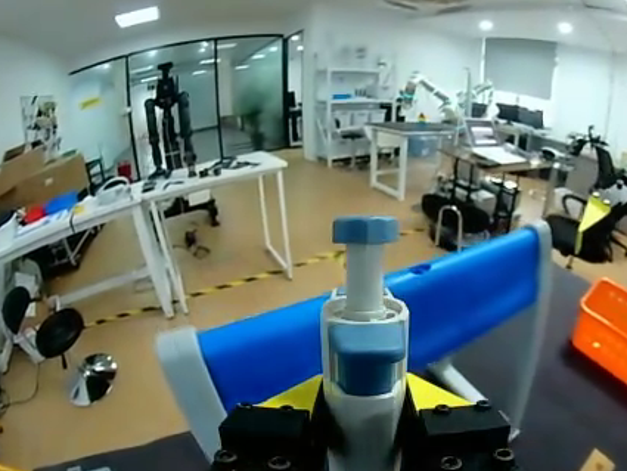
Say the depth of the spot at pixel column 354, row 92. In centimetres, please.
about 446.4 cm
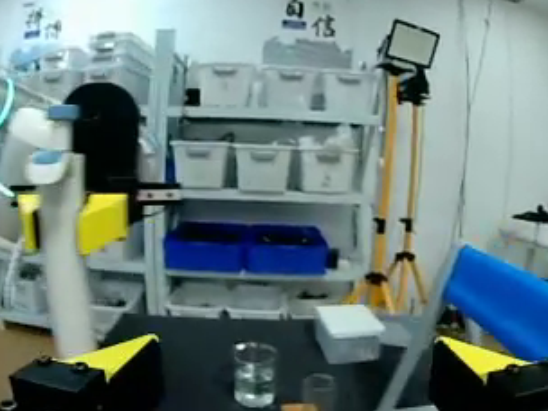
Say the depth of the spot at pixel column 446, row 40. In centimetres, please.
about 239.9 cm
